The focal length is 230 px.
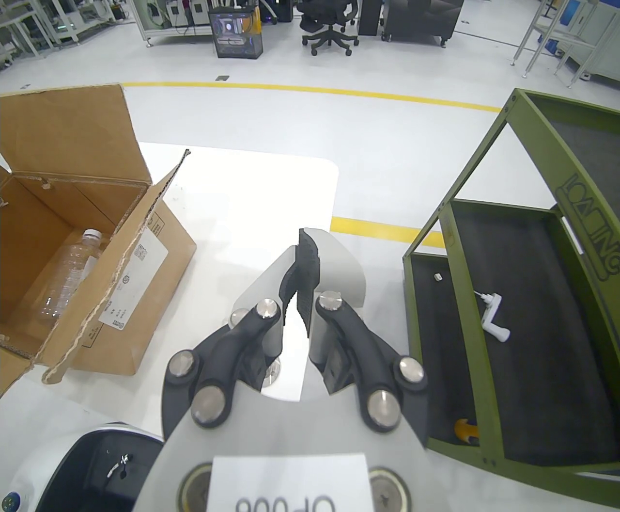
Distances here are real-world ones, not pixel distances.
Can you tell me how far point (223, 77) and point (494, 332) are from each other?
107.28 inches

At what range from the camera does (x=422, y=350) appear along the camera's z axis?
2.512ft

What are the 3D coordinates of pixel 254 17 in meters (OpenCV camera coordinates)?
(-0.448, -2.241, 2.108)

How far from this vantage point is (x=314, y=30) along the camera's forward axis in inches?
89.28

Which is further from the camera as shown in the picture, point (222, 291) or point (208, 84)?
point (208, 84)

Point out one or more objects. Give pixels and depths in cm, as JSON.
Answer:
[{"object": "green cart", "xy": [489, 272], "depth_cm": 60.0}, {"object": "bottle", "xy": [65, 273], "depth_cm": 42.9}]

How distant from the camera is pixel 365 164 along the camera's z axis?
4.806 ft

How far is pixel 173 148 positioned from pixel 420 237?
845 mm

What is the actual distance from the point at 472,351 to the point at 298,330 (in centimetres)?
41.5

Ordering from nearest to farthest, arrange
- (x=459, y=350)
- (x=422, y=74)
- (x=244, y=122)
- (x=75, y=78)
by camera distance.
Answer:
(x=459, y=350), (x=244, y=122), (x=422, y=74), (x=75, y=78)

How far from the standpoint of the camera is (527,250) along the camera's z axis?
0.634m

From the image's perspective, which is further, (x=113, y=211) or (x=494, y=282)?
(x=494, y=282)

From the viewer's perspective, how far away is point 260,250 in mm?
444

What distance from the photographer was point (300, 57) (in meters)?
2.297

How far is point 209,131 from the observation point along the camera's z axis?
5.626 feet

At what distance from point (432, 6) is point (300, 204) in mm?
3148

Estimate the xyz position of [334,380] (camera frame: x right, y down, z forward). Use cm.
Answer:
(1.2, 4.8, 8.4)

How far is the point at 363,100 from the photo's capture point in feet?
6.053
